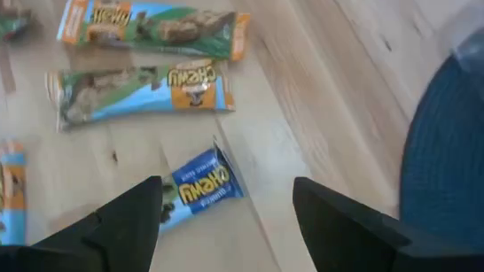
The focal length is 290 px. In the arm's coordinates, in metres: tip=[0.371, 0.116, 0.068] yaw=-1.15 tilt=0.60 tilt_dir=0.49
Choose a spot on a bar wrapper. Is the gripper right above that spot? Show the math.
Bar wrapper: at (161, 27)
Going straight down, the gripper lands at: (223, 196)
Error right in the image ≈ -0.043 m
Error up in the image ≈ 0.119 m
Image right, in the arm's axes = (cos(yaw), sin(yaw)) = (cos(-1.15), sin(-1.15)) = (0.408, -0.913)
Image up, in the arm's axes = (-sin(yaw), cos(yaw)) = (0.913, 0.408)
Move = error right × image right + error up × image up = -0.043 × (0.408, -0.913) + 0.119 × (0.913, 0.408) = (0.091, 0.088) m
Target = tip + move = (0.371, 0.116) + (0.091, 0.088) = (0.462, 0.204) m
Length of the move = √(0.091² + 0.088²) = 0.127 m
Lined up (within 0.02 m)? 0.127 ≥ 0.02, so no
